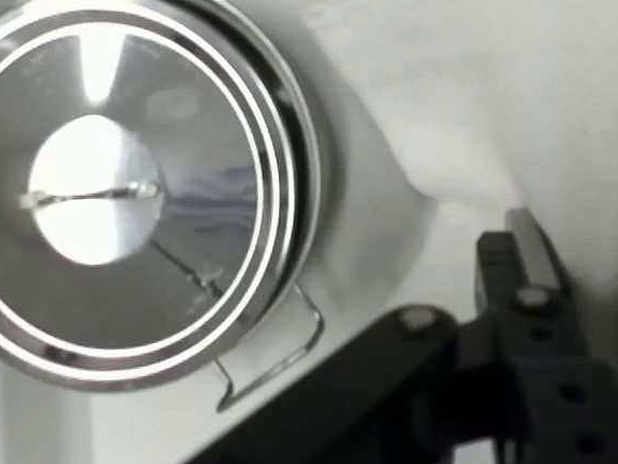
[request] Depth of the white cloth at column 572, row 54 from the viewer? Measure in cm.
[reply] The white cloth at column 572, row 54 sits about 15.1cm away.
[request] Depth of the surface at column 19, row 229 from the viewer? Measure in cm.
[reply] The surface at column 19, row 229 sits about 22.2cm away.
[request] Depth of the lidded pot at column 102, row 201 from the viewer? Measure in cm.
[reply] The lidded pot at column 102, row 201 sits about 21.4cm away.
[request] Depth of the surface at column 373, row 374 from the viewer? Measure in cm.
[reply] The surface at column 373, row 374 sits about 11.1cm away.
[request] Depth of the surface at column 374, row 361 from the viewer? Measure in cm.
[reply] The surface at column 374, row 361 sits about 11.3cm away.
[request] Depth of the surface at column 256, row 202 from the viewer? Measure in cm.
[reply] The surface at column 256, row 202 sits about 20.1cm away.
